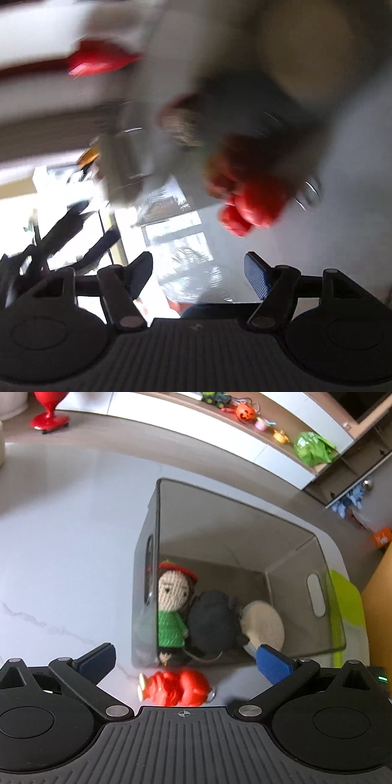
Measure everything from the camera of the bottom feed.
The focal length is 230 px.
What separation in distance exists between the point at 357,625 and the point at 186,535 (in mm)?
605

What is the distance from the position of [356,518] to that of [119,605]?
3.252 m

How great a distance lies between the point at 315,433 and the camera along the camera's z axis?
4.182 ft

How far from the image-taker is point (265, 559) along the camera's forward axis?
430 mm

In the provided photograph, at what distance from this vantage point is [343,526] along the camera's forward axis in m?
2.082

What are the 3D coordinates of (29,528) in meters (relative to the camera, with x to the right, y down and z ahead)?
(-0.270, -0.100, 0.285)

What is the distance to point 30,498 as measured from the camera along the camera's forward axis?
0.989ft

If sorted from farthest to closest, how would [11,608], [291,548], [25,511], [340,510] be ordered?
1. [340,510]
2. [291,548]
3. [25,511]
4. [11,608]

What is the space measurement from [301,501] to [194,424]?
1097 mm

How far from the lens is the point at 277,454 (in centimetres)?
145.4

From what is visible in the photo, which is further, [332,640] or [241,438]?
[241,438]

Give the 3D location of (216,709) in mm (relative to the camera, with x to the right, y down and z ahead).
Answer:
(7, 37, 62)

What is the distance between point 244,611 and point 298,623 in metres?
0.119

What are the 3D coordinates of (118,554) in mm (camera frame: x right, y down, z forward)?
(-122, -54, 344)

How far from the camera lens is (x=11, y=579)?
0.814 feet

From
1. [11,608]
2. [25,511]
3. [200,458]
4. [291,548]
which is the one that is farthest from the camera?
[200,458]

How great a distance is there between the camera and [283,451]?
1418 mm

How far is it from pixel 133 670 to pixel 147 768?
266 mm

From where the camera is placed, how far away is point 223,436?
4.370 feet

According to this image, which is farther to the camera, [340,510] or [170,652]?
[340,510]

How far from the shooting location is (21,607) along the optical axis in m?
0.244

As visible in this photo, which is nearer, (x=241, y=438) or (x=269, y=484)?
(x=241, y=438)

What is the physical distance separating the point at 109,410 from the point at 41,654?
5.119 feet
